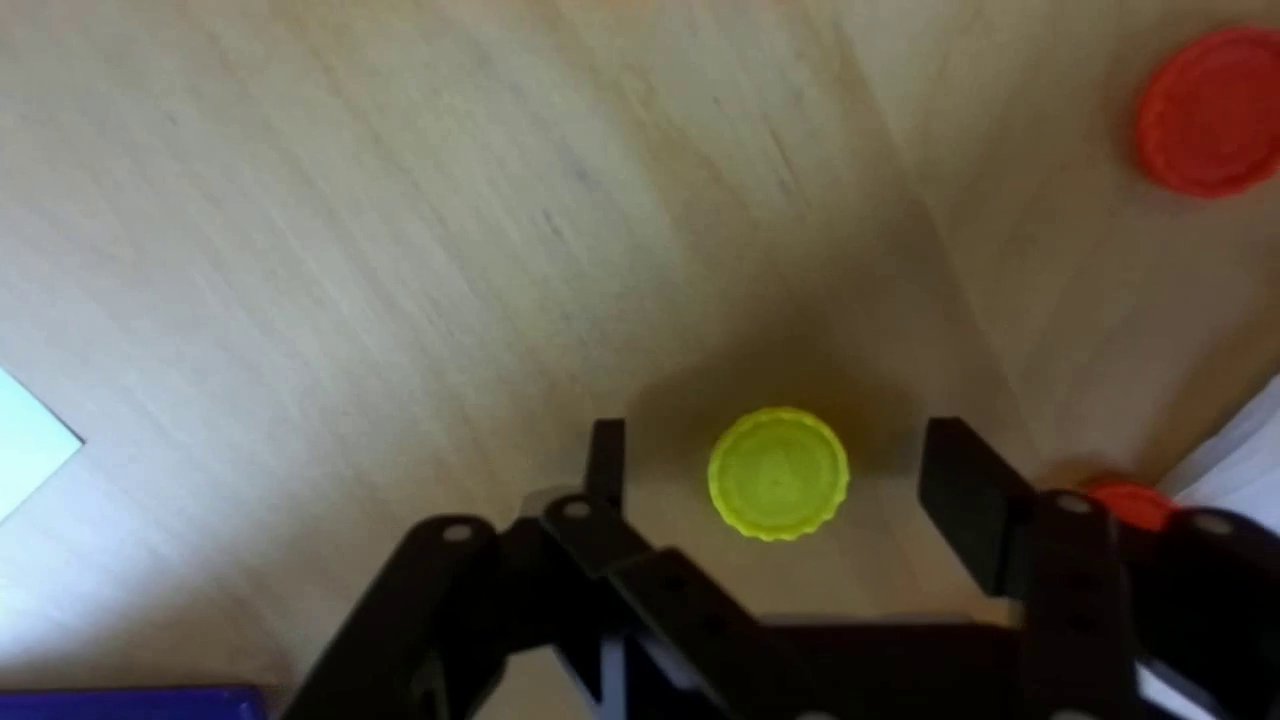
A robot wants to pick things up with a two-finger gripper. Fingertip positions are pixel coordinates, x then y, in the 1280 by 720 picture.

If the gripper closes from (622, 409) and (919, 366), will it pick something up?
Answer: No

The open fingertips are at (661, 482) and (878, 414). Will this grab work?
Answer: Yes

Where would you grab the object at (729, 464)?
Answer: [[667, 504], [883, 423]]

